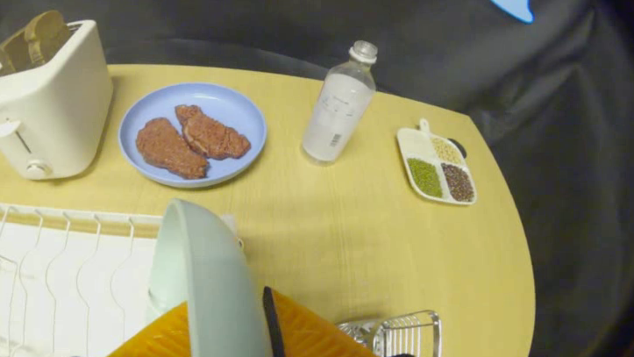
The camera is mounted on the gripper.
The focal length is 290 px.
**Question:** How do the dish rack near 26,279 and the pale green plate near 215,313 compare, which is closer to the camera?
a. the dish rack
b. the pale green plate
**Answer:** b. the pale green plate

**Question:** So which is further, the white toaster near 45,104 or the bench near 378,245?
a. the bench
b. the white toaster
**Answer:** a. the bench

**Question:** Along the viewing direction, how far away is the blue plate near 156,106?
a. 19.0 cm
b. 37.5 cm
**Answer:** b. 37.5 cm

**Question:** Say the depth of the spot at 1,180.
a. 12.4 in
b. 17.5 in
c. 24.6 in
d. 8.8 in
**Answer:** d. 8.8 in

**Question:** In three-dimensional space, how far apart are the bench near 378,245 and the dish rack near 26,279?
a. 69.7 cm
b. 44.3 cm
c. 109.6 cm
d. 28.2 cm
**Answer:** b. 44.3 cm

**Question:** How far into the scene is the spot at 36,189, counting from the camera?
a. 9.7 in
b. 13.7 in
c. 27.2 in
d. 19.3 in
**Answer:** a. 9.7 in

